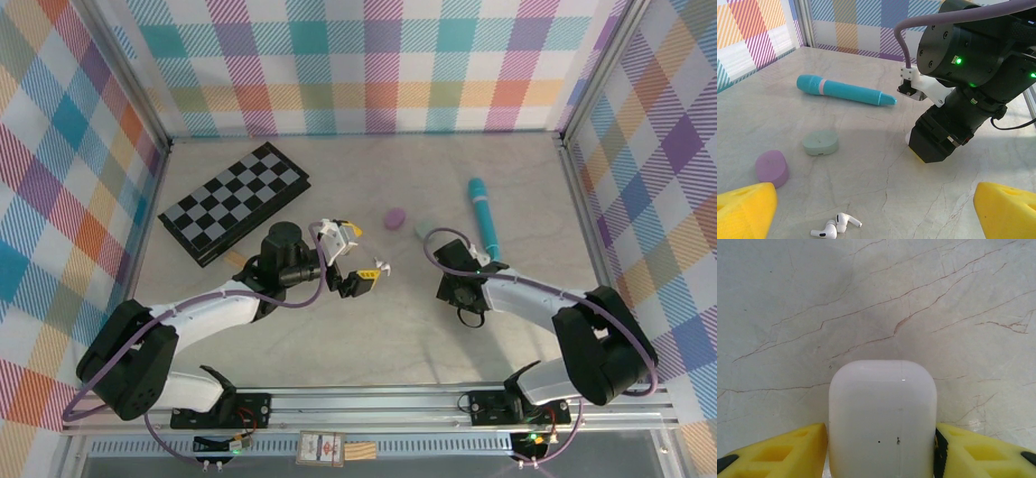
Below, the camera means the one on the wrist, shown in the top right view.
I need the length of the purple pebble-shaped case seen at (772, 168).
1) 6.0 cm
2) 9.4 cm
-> 1
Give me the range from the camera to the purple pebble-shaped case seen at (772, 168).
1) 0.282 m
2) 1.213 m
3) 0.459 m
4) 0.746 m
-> 1
